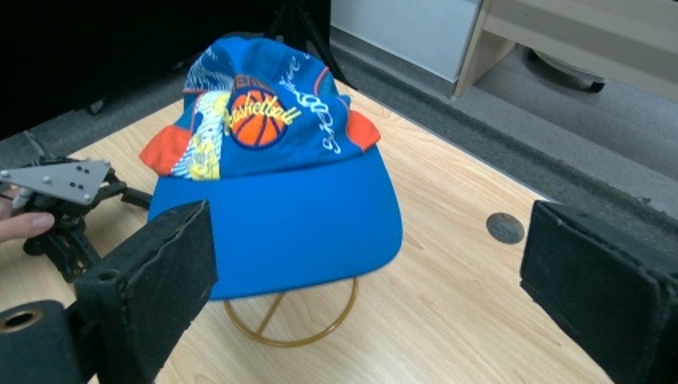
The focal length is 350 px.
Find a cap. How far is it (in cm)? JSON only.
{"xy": [267, 151], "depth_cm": 18.9}
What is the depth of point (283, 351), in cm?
36.2
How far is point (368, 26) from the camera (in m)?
1.688
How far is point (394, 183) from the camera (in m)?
0.504
